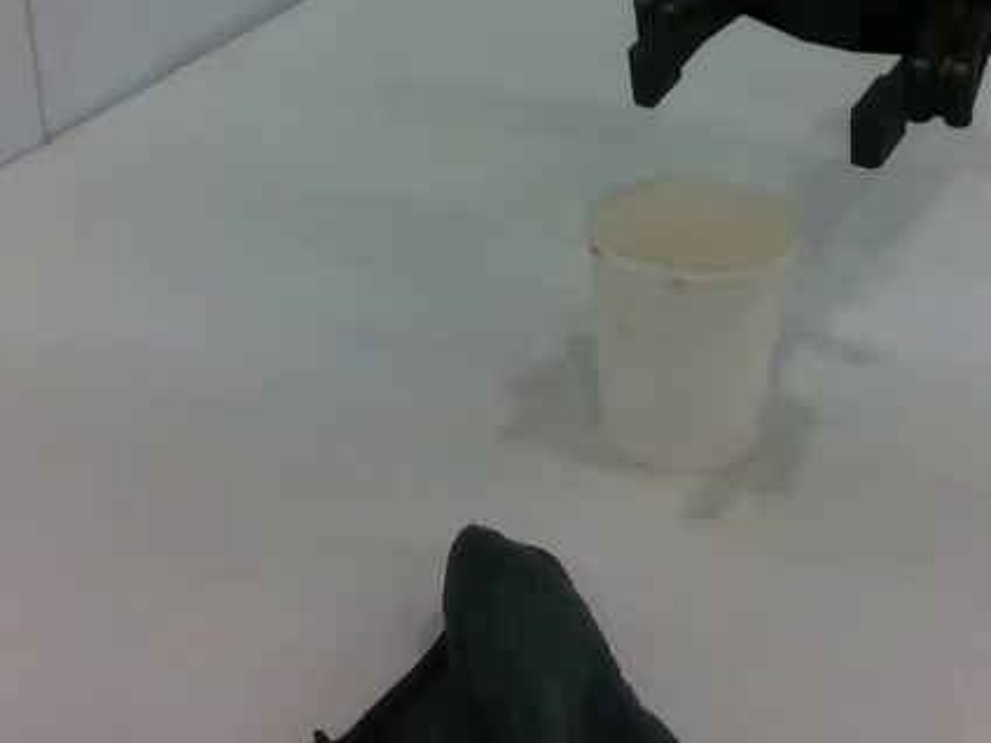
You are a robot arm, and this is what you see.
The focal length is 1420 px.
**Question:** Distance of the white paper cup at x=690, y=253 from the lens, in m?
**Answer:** 0.476 meters.

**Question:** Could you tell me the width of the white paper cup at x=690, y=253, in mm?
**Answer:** 57 millimeters.

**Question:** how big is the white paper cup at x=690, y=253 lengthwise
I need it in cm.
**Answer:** 9.7 centimeters.

